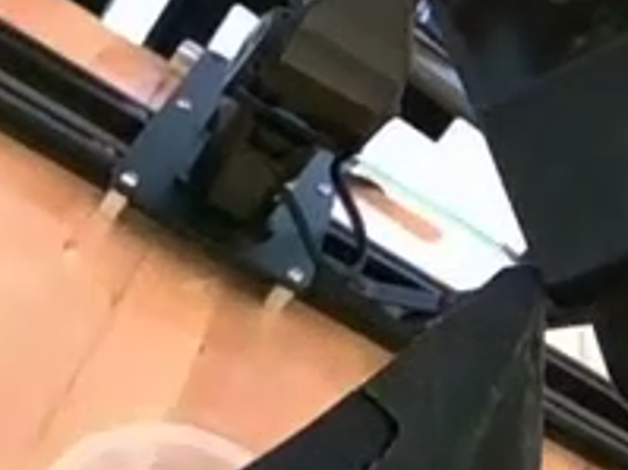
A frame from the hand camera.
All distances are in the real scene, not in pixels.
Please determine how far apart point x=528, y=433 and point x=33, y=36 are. 0.640 m
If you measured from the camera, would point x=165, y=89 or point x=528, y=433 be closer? Point x=528, y=433
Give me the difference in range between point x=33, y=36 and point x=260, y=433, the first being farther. 0.147 m
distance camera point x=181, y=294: 0.586 m
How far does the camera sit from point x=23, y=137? 0.614 m
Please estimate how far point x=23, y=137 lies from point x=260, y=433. 0.217 m
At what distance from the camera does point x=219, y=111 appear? 0.650 m
